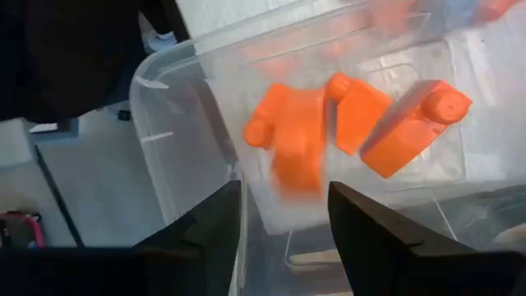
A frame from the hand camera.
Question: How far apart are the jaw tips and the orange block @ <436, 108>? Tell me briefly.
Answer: It measures 6.5 inches.

